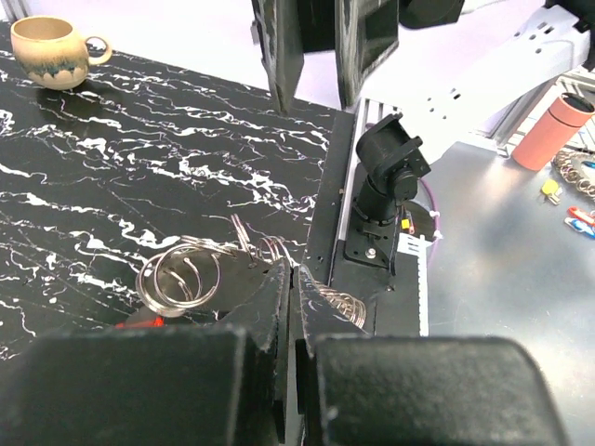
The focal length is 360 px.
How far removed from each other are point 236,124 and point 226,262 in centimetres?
28.4

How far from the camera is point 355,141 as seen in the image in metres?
0.67

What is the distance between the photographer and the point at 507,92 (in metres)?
0.39

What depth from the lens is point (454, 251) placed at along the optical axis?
0.54 m

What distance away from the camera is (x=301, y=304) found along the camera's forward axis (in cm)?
9.9

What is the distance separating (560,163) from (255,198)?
0.62 metres

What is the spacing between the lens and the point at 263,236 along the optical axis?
0.50 metres

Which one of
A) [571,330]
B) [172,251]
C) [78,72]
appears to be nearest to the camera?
[172,251]

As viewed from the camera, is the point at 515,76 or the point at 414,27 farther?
the point at 515,76

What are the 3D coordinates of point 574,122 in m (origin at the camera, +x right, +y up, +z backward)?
(0.474, 0.179, -0.617)

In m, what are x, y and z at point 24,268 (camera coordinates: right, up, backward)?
(-0.313, -0.048, -0.409)

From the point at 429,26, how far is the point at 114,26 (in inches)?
27.43

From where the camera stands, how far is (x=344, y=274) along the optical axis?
1.572 feet

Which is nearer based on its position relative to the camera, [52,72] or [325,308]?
[325,308]

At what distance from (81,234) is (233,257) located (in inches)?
7.53

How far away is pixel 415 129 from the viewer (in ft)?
1.41

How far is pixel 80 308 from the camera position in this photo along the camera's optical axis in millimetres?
393

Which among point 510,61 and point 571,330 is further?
point 571,330

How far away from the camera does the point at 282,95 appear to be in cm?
13.9

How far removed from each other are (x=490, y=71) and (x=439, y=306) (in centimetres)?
28.9

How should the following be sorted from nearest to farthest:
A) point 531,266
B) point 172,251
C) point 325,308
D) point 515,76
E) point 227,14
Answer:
point 325,308
point 515,76
point 172,251
point 531,266
point 227,14

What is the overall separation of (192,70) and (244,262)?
45.7 cm

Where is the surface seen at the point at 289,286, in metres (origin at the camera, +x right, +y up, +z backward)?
(-0.003, -0.021, -0.126)
